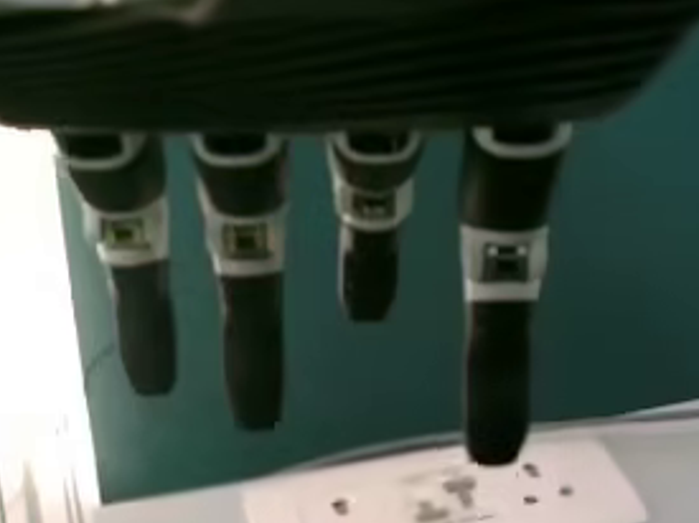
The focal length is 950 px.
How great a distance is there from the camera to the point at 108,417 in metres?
0.57

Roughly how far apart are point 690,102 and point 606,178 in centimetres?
10.7

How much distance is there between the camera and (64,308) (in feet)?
1.94

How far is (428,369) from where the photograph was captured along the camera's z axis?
0.61 m

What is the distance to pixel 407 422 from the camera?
23.50 inches

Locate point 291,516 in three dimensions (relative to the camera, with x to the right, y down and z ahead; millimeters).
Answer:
(-32, 142, 520)

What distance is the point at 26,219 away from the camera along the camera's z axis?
0.60 metres

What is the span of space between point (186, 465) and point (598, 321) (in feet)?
0.96

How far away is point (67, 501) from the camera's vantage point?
550 millimetres

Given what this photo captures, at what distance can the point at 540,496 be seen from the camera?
52.9cm

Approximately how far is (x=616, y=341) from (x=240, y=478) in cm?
27.3

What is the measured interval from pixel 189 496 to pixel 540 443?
8.45 inches

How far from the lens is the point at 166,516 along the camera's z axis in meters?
0.53

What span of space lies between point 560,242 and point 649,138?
4.68 inches

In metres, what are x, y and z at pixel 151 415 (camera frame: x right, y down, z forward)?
(-0.122, 0.093, 0.574)

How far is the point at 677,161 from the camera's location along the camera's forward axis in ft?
2.30

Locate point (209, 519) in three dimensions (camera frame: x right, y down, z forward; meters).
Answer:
(-0.079, 0.146, 0.524)
